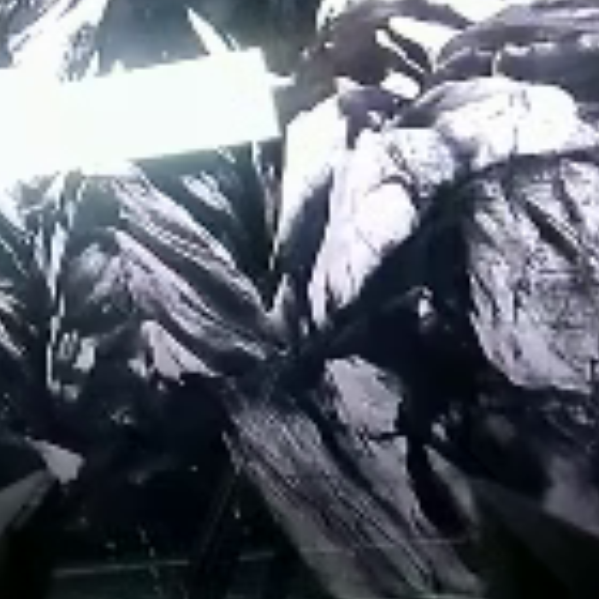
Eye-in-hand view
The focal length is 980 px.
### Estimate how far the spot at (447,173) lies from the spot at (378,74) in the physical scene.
about 0.037 m

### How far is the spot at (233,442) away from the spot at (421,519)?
about 0.077 m

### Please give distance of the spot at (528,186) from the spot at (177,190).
about 0.113 m

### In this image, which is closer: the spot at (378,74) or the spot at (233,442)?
the spot at (378,74)

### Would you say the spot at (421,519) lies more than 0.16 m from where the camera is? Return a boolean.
true

